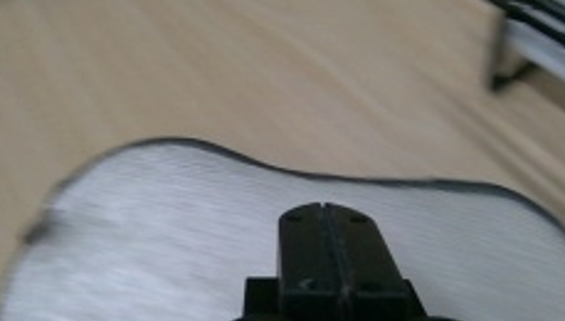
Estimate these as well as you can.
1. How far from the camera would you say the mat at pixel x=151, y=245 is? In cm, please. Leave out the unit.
17.2
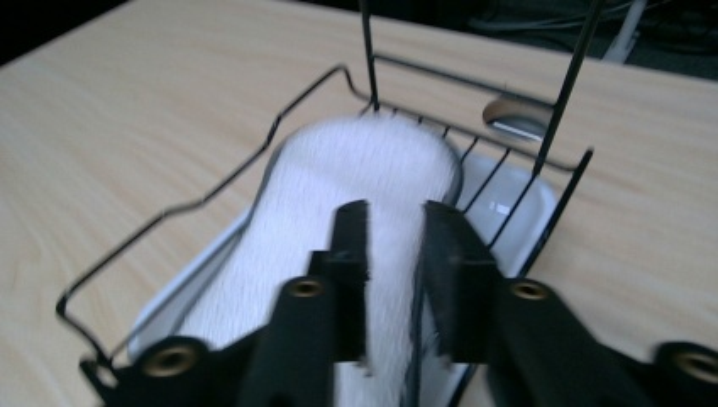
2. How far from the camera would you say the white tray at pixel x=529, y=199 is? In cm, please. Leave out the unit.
18.4
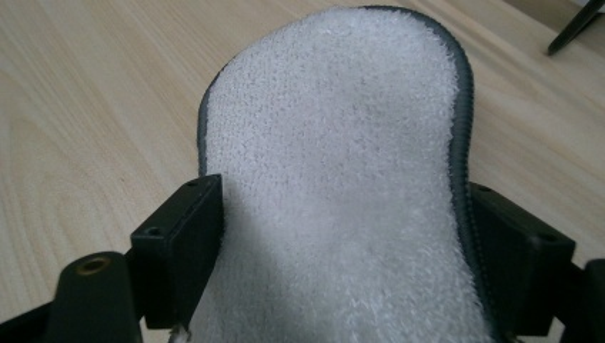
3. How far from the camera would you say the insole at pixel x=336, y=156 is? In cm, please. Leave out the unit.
9.1
